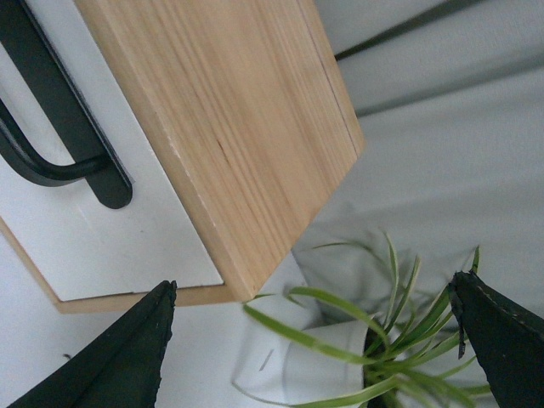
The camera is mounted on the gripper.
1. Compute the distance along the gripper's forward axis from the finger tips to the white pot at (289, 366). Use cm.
About 23 cm, forward only.
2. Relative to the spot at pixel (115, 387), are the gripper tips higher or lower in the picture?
The gripper tips are higher in the picture.
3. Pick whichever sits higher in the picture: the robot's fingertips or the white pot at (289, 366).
In the picture, the robot's fingertips appear higher than the white pot at (289, 366).
